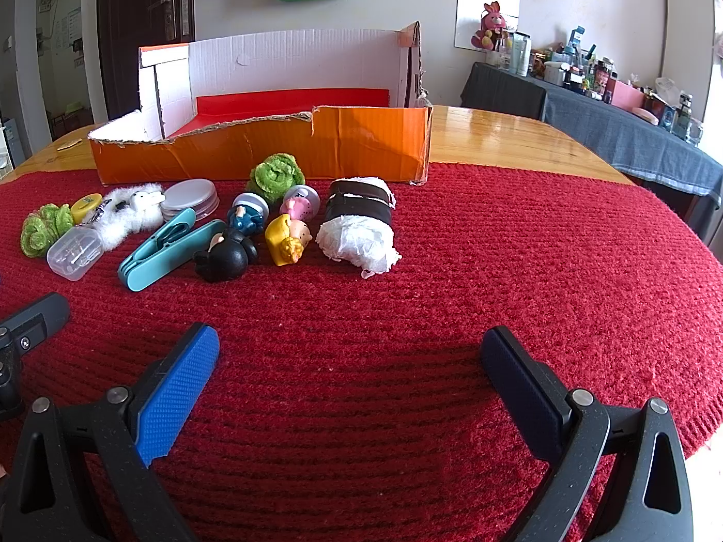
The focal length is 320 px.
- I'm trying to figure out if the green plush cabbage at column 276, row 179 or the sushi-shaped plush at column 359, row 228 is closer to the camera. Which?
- The sushi-shaped plush is nearer.
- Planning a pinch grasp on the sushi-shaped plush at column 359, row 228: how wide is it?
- Maybe 3.3 centimeters.
